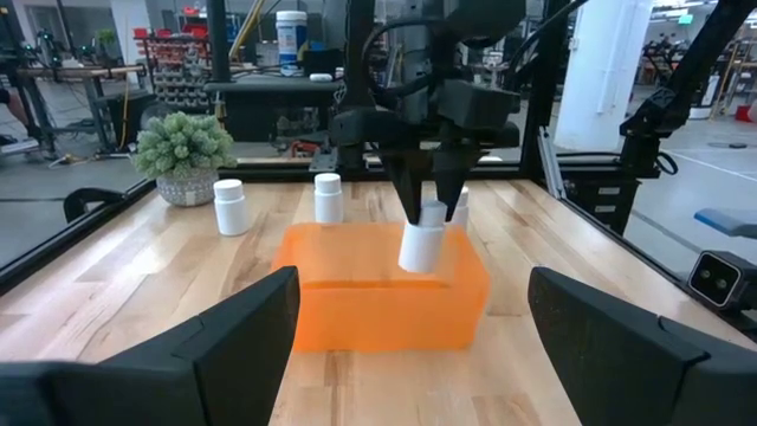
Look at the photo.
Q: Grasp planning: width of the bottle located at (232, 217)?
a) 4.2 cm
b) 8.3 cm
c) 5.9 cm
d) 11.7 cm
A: a
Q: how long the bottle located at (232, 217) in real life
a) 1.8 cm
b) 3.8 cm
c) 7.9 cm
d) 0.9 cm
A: c
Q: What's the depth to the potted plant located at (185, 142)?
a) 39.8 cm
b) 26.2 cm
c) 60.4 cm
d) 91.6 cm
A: c
